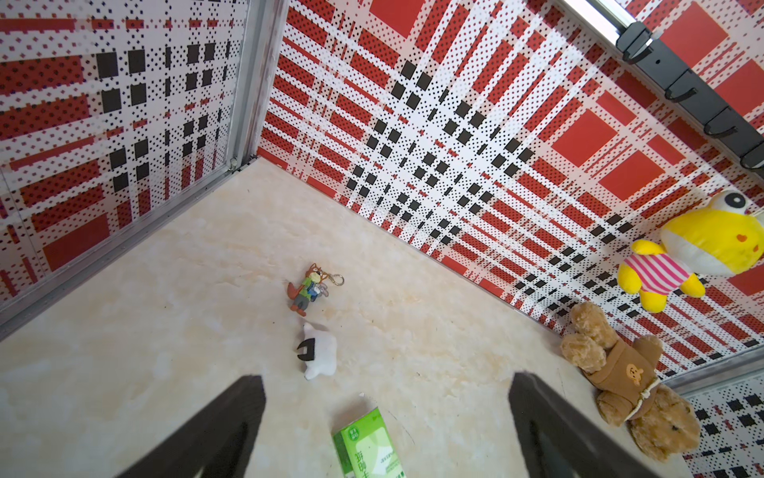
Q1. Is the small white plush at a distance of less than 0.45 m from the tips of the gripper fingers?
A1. Yep

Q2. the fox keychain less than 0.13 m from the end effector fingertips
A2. Nope

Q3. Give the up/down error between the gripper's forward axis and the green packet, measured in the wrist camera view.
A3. Down 0.228 m

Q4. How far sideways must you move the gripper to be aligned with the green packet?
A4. Left 0.018 m

